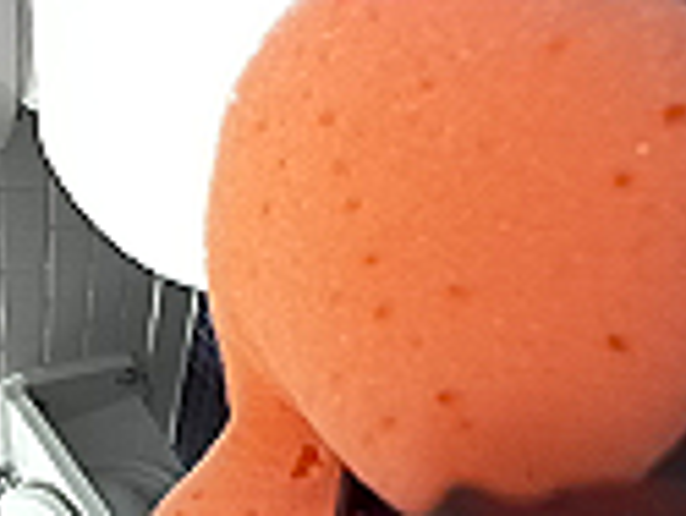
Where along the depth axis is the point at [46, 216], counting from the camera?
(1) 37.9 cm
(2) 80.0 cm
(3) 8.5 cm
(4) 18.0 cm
2

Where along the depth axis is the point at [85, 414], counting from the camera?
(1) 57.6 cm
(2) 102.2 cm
2

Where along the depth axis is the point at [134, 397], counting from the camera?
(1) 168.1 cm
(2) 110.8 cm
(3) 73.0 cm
2

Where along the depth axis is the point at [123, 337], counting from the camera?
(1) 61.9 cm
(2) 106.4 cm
2

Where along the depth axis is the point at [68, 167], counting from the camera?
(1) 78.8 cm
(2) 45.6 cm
2

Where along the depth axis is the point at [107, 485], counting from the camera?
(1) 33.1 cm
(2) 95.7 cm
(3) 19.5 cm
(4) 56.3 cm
2

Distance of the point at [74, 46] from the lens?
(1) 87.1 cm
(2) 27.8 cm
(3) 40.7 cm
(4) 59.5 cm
3

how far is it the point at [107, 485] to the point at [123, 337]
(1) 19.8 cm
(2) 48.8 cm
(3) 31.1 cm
3

